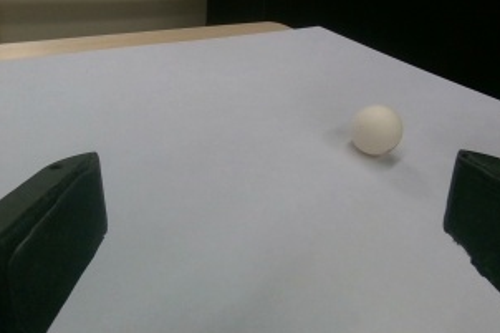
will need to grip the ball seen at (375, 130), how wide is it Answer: Approx. 3.8 cm
